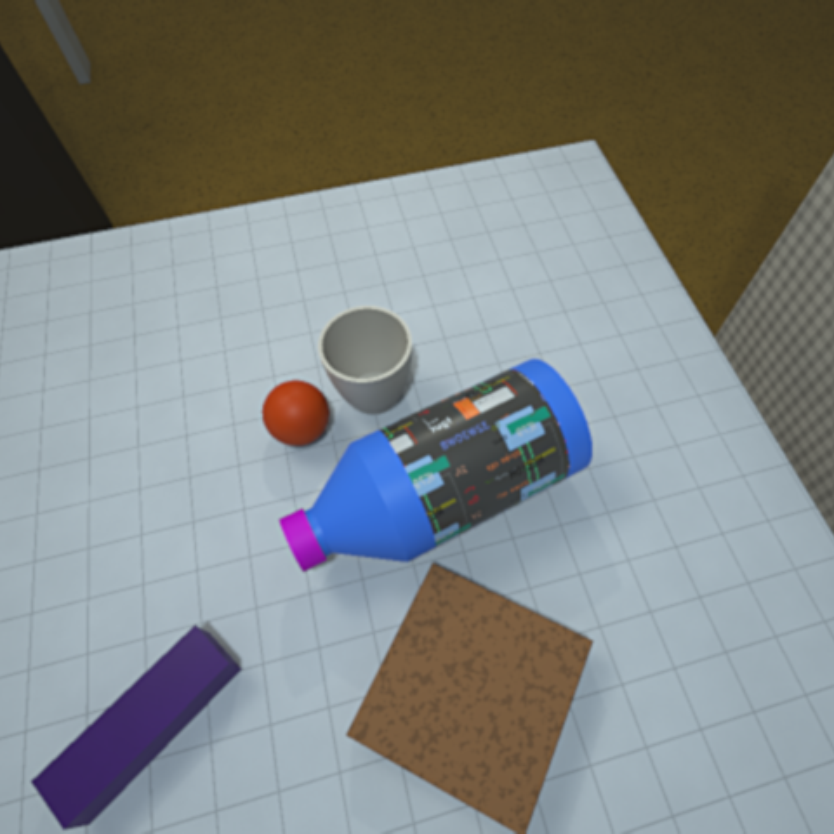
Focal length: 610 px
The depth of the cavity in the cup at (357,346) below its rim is 0.053m.
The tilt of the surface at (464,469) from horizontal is 29 deg.
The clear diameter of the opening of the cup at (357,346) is 0.049m.
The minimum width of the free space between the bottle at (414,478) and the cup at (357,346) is 0.022m.
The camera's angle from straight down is 29 deg.
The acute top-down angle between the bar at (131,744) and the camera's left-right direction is 47 deg.
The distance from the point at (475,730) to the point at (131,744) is 0.158m.
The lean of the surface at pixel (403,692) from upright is 90 deg.
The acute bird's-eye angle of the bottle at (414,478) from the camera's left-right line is 27 deg.
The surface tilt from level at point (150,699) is 0 deg.
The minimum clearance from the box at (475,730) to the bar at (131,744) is 0.067m.
